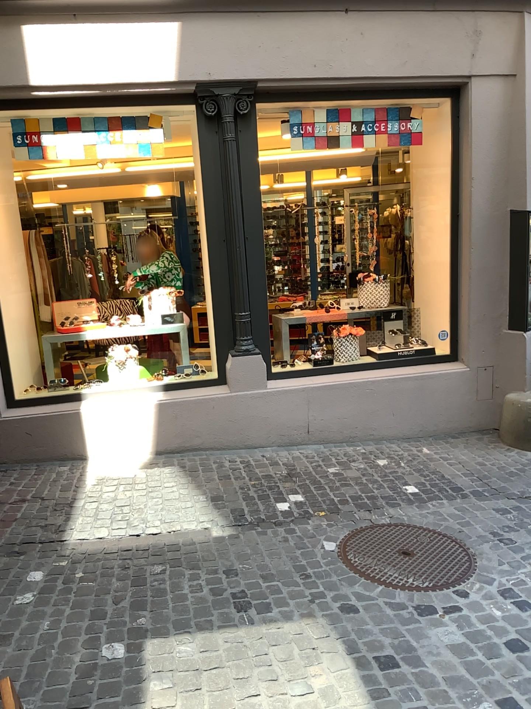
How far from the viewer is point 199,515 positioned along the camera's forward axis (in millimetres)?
3699

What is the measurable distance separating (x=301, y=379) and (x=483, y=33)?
9.94 ft

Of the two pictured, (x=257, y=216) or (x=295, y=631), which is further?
(x=257, y=216)

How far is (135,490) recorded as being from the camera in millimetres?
4090

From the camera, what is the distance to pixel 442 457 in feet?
15.1

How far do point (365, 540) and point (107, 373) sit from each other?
8.30ft

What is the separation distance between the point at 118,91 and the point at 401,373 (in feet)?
9.98

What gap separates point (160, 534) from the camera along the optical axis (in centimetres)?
344

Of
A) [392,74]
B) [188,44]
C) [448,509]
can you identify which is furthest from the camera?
[392,74]

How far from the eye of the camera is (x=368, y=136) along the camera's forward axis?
4.71 m

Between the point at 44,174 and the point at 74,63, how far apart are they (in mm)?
839

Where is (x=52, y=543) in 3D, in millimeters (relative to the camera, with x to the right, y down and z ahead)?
(-1210, 1075, 3344)

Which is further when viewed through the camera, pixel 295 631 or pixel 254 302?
pixel 254 302

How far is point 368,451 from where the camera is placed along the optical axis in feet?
15.5

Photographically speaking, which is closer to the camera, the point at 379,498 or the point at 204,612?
the point at 204,612

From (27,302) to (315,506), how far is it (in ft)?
9.50

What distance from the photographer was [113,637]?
2.49 m

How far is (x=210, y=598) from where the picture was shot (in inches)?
110

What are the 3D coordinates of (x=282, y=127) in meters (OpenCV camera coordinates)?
(0.12, -1.78, 4.68)

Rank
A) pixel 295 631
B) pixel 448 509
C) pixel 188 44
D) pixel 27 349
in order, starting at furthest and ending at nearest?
pixel 27 349 → pixel 188 44 → pixel 448 509 → pixel 295 631

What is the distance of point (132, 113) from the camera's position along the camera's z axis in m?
4.33

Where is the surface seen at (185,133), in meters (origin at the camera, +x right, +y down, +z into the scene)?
(-0.62, -1.68, 4.52)

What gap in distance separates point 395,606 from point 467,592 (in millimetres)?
383
